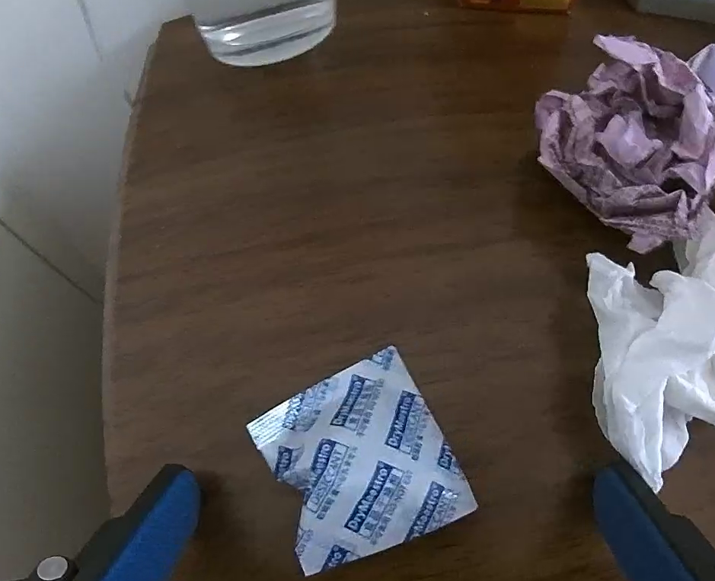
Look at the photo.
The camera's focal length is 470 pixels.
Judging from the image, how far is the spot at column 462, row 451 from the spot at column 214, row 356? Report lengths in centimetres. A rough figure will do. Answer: 7 cm
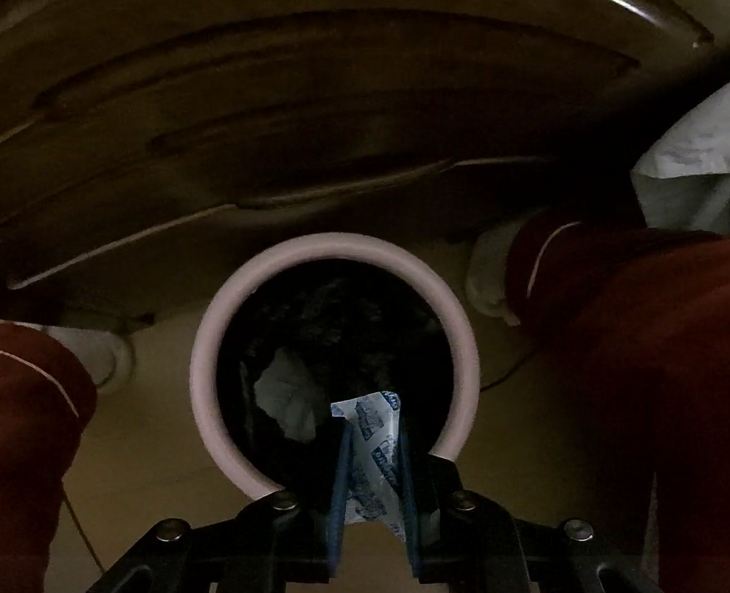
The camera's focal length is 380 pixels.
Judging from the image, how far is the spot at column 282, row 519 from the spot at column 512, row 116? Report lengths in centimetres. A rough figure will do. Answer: 17 cm
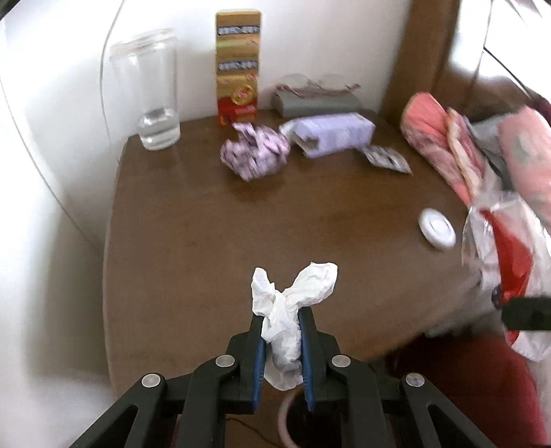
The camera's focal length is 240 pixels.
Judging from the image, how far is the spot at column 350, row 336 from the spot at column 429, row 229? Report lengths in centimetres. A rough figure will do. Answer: 16 cm
